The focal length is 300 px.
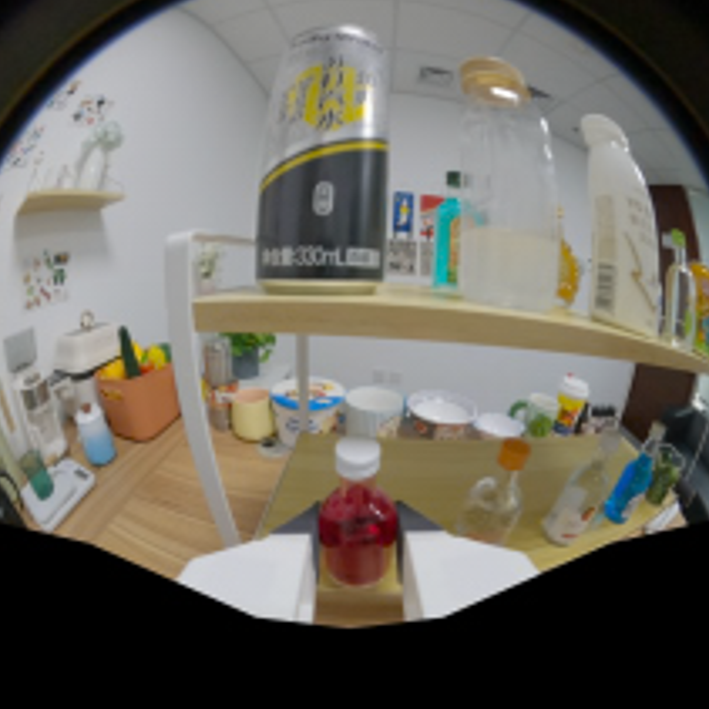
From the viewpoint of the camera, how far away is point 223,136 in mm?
1149

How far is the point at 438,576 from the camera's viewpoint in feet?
0.194

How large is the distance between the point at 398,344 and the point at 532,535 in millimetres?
1828

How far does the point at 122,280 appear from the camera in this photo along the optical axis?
75.3 centimetres

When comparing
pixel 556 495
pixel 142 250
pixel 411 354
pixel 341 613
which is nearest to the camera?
pixel 341 613

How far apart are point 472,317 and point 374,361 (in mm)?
1931

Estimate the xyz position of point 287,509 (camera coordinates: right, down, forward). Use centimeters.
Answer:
(-5.4, 12.3, 20.7)

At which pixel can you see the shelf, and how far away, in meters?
(462, 324), 0.089 meters

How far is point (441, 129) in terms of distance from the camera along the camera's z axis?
60.44 inches

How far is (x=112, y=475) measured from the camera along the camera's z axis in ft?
1.213

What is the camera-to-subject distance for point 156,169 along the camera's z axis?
2.483 feet

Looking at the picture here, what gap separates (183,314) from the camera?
89 mm

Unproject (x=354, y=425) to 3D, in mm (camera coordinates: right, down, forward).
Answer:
(0, 134, 548)

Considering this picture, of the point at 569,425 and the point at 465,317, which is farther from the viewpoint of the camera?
the point at 569,425

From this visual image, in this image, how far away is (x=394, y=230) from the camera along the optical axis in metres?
1.774

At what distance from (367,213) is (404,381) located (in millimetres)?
1991

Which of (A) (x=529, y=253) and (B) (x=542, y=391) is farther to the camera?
(B) (x=542, y=391)

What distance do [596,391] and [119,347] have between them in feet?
10.406
